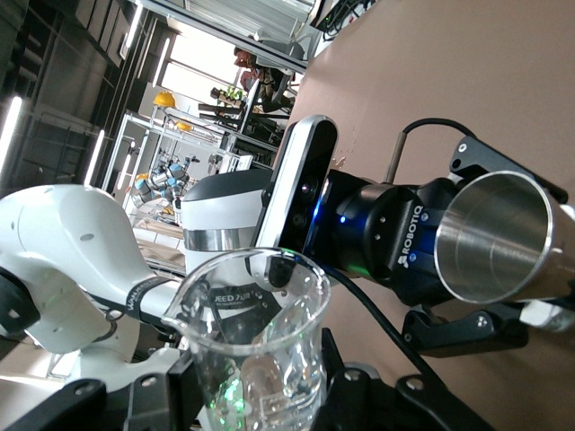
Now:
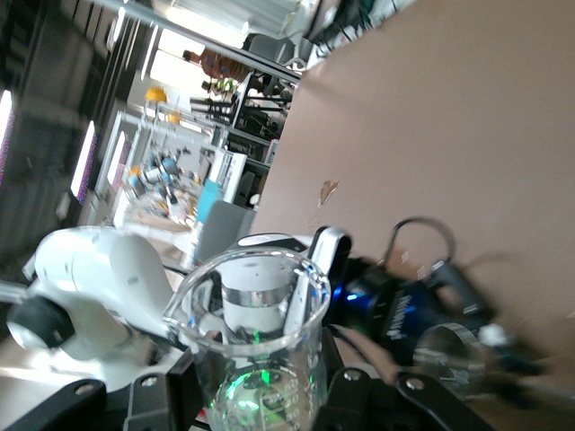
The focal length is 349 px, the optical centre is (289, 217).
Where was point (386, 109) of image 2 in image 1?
[399, 71]
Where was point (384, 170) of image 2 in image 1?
[398, 133]
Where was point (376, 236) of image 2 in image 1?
hidden
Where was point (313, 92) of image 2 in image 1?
[319, 76]
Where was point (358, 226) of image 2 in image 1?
hidden
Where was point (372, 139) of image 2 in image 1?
[383, 105]
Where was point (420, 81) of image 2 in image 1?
[438, 30]
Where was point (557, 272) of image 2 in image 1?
out of view
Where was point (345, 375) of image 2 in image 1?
on the gripper
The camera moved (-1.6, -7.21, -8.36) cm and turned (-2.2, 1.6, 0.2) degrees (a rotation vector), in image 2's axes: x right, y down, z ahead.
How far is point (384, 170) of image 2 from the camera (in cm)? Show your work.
In image 1: (398, 133)
Lens distortion: small
Corrected for the turn = (398, 133) rotated by (2.2, -1.6, -0.2) degrees = (388, 119)
Parallax in y = 119 - 170 = -51 px
Pixels from centre = 119 - 217 = -98 px
Depth = (focal length * move down - pixels from centre * move ahead) / parallax = (349 * (-7.21) - (-98) * (-8.36)) / (-51) = (-2516.29 - 819.28) / (-51) = -3335.57 / (-51) = 65.4 cm
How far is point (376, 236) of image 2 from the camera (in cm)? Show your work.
In image 1: hidden, so can't triangulate
Depth ≈ 61.6 cm
